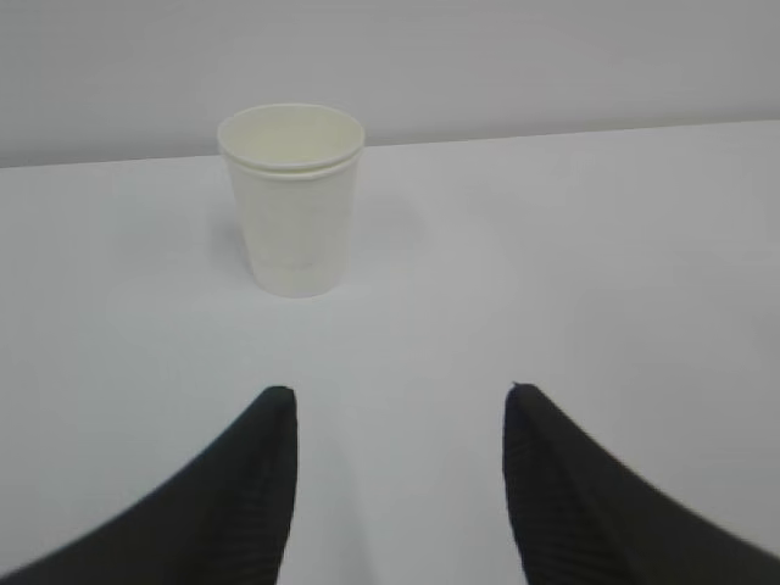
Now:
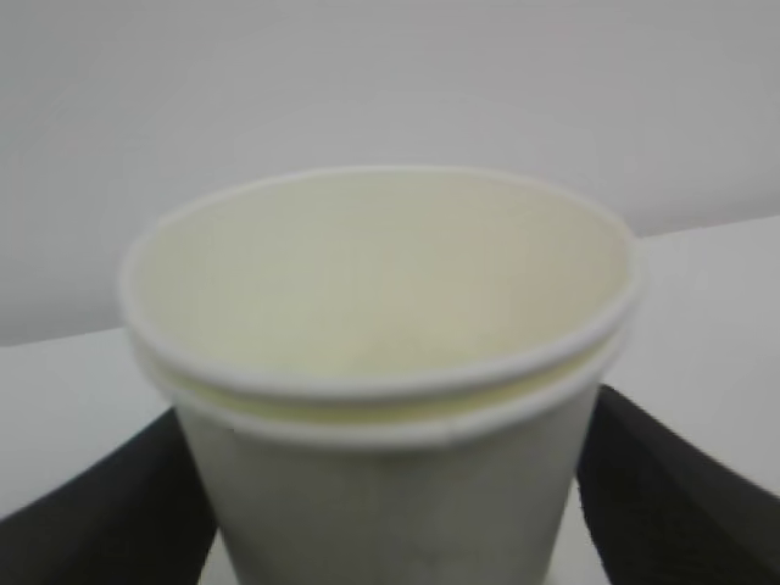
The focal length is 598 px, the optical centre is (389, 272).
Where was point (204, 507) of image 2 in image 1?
on the gripper
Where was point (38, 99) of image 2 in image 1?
[154, 44]
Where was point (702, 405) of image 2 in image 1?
[449, 220]
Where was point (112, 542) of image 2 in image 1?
on the gripper
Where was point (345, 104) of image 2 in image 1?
[310, 55]
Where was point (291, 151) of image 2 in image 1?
[280, 78]
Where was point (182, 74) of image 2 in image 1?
[225, 35]
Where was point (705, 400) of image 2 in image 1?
[452, 218]
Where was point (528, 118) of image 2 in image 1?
[415, 69]
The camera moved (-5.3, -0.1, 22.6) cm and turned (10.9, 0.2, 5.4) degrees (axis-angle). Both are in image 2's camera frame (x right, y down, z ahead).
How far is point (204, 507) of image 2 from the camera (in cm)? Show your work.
Same point in image 1: it moves with the camera, so can't triangulate
Depth ≈ 10.6 cm
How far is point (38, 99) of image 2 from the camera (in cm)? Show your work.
Same point in image 1: (154, 44)
Lens distortion: small
Corrected for the turn = (154, 44) rotated by (-10.9, -0.2, -5.4) degrees = (149, 188)
Parallax in x = 149 - 38 = 111 px
Pixels from centre = 149 - 389 = -240 px
Depth = (focal length × move right - pixels from centre × move ahead) / parallax = (598 × (-5.3) - (-240) × 22.6) / 111 = (-3169.4 - (-5424)) / 111 = 2254.6 / 111 = 20.3 cm
